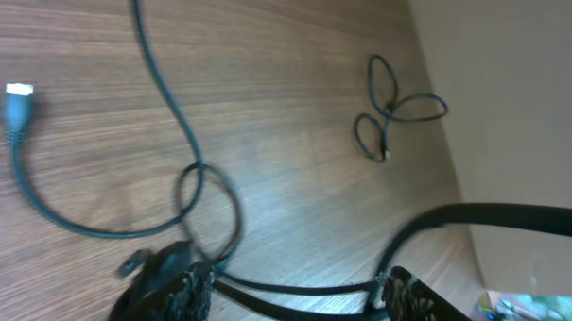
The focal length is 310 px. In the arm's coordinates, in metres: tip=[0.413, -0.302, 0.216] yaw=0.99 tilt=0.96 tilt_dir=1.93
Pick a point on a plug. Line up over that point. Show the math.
Plug: at (19, 94)
Going straight down, the gripper lands at: (129, 260)
Error right in the image ≈ -0.095 m
Error up in the image ≈ 0.121 m
Image right, in the arm's axes = (cos(yaw), sin(yaw)) = (cos(0.99), sin(0.99)) = (0.549, 0.836)
Image up, in the arm's axes = (-sin(yaw), cos(yaw)) = (-0.836, 0.549)
Move = error right × image right + error up × image up = -0.095 × (0.549, 0.836) + 0.121 × (-0.836, 0.549) = (-0.153, -0.013) m
New position = tip + move = (0.413, -0.302) + (-0.153, -0.013) = (0.260, -0.315) m
Distance to move = √((-0.153)² + (-0.013)²) = 0.154 m
Already lined up (within 0.02 m)? 0.154 ≥ 0.02, so no
